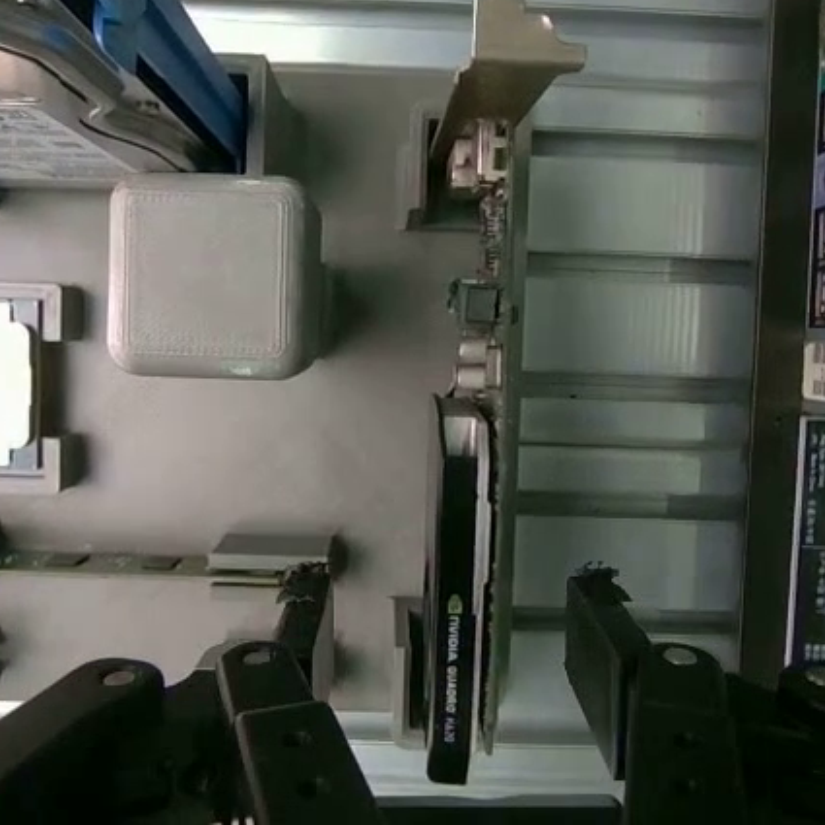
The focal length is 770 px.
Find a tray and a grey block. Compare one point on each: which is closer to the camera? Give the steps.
Tray: at (360, 457), depth ≈ 25.0 cm
Grey block: at (216, 272), depth ≈ 10.6 cm
Comparison: 10.6 < 25.0
Closer: grey block
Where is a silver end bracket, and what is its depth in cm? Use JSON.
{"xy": [503, 63], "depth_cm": 12.9}
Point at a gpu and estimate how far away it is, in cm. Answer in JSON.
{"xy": [462, 556], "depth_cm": 17.8}
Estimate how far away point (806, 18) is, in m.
0.231
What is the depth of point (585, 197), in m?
0.251
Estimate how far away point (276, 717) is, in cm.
8.9
